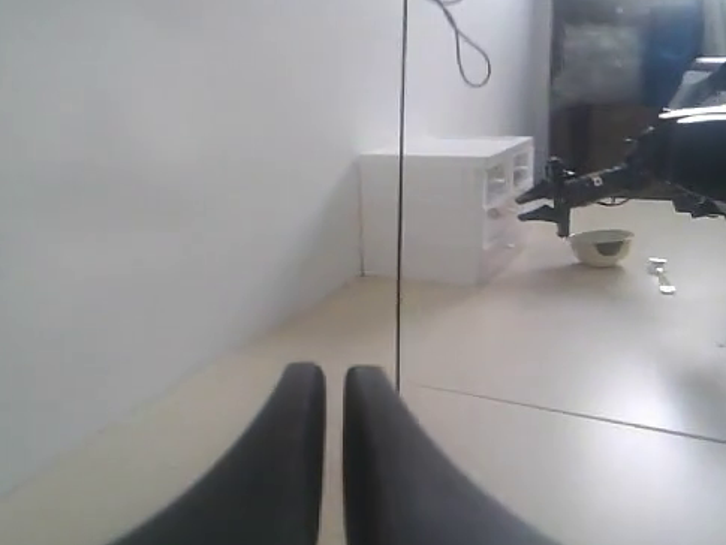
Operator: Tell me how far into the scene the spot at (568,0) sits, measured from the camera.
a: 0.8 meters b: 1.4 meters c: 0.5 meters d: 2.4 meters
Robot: d: 2.4 meters
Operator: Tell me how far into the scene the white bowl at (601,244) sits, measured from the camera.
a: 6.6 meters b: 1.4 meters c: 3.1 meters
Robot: b: 1.4 meters
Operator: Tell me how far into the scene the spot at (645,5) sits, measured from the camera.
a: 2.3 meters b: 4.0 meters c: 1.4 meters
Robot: a: 2.3 meters
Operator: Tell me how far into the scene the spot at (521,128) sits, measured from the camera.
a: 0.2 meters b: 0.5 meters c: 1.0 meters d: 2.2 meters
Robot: d: 2.2 meters
